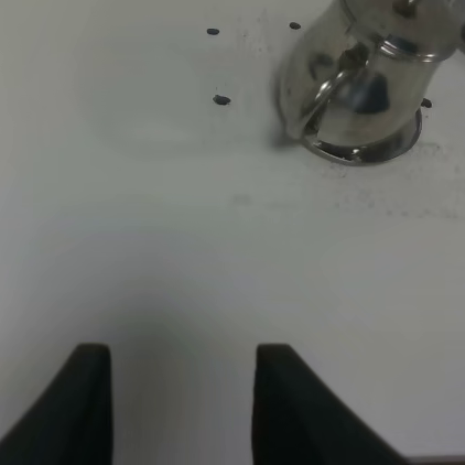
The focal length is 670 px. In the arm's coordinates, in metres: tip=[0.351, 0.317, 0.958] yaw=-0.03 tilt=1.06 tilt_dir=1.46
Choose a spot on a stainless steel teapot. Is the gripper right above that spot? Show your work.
Stainless steel teapot: at (357, 73)
Spot straight below the gripper: below the image
Offset right in the image: about 0.122 m
Offset up in the image: about 0.231 m
Image right, in the arm's axes = (cos(yaw), sin(yaw)) = (cos(-0.03), sin(-0.03)) = (1.000, -0.030)
Image up, in the arm's axes = (-sin(yaw), cos(yaw)) = (0.030, 1.000)
Move = offset right * image right + offset up * image up = 0.122 * (1.000, -0.030) + 0.231 * (0.030, 1.000) = (0.129, 0.227) m
New position = tip + move = (0.351, 0.317) + (0.129, 0.227) = (0.480, 0.544) m
Distance to move = sqrt(0.129^2 + 0.227^2) = 0.261 m
Lined up (within 0.02 m)? 0.261 >= 0.02, so no
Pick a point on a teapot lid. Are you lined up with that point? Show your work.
Teapot lid: at (397, 10)
Spot straight below the gripper: below the image
Offset right in the image: about 0.137 m
Offset up in the image: about 0.249 m
Image right, in the arm's axes = (cos(yaw), sin(yaw)) = (cos(-0.03), sin(-0.03)) = (1.000, -0.030)
Image up, in the arm's axes = (-sin(yaw), cos(yaw)) = (0.030, 1.000)
Move = offset right * image right + offset up * image up = 0.137 * (1.000, -0.030) + 0.249 * (0.030, 1.000) = (0.144, 0.245) m
New position = tip + move = (0.351, 0.317) + (0.144, 0.245) = (0.495, 0.562) m
Distance to move = sqrt(0.144^2 + 0.245^2) = 0.284 m
Lined up (within 0.02 m)? 0.284 >= 0.02, so no
